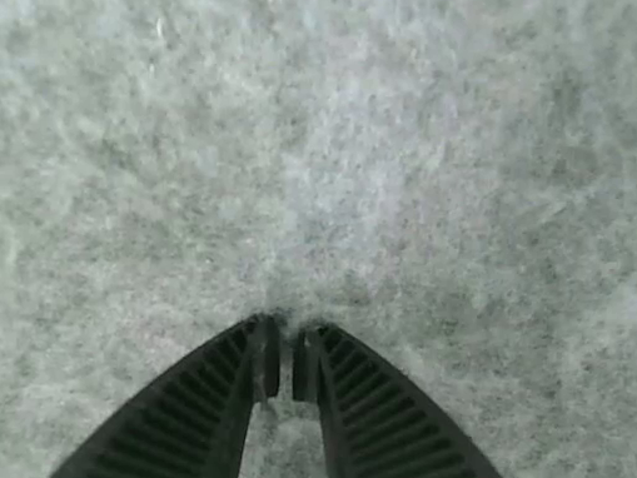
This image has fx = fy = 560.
From the lens, point (x=63, y=130) is about 111 millimetres away.
From the lens, point (x=353, y=219) is about 122 millimetres away.
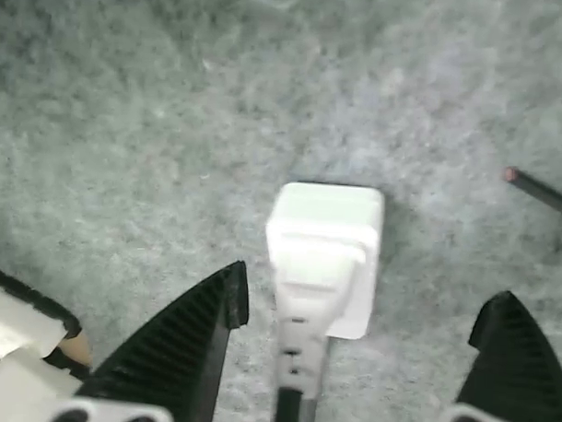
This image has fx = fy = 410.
From the lens, point (x=384, y=228) is about 121 millimetres away.
From the lens, point (x=370, y=388) is about 171 millimetres away.
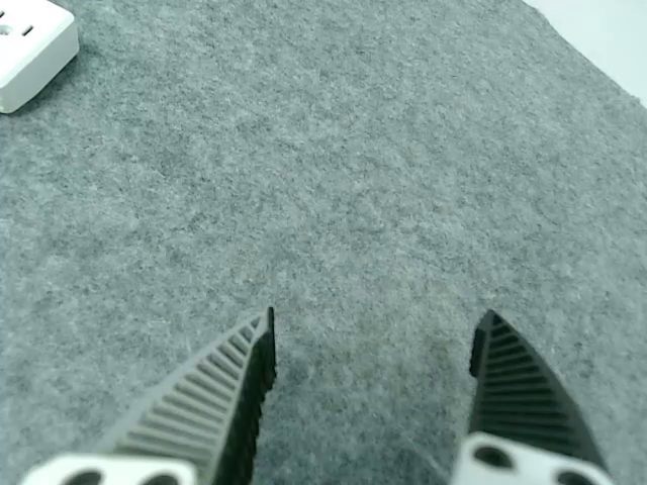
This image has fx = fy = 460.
From the lens, point (x=328, y=158) is about 236 millimetres away.
From the lens, point (x=196, y=287) is about 183 millimetres away.
